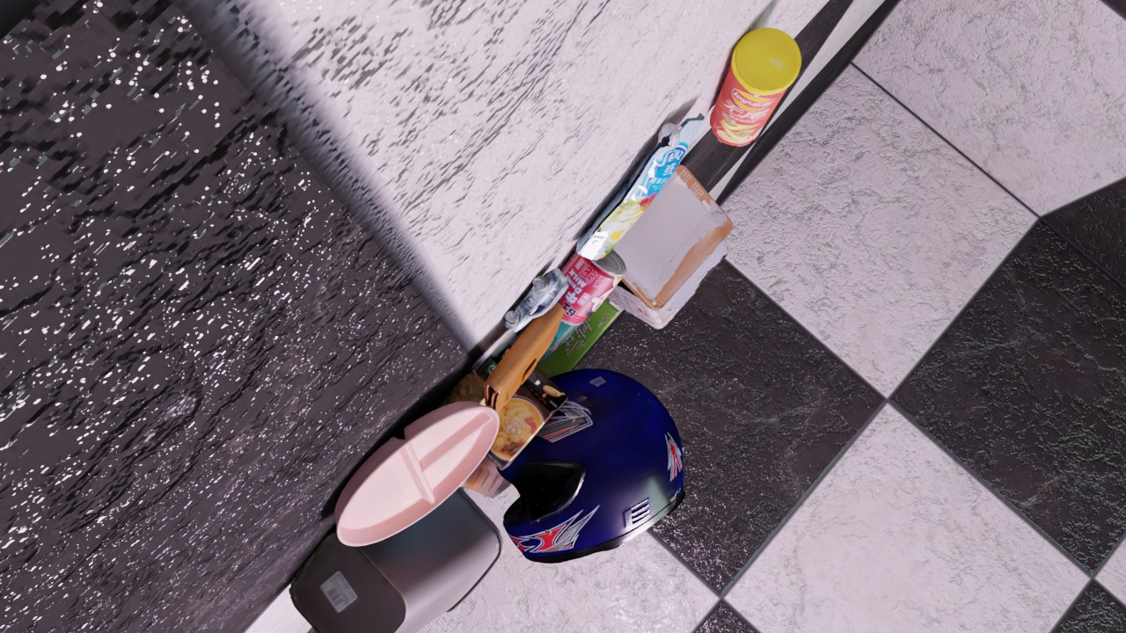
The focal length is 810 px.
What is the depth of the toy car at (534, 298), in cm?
91.7
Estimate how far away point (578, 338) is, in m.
1.32
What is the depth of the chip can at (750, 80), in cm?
94.5
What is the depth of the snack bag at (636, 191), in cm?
91.2
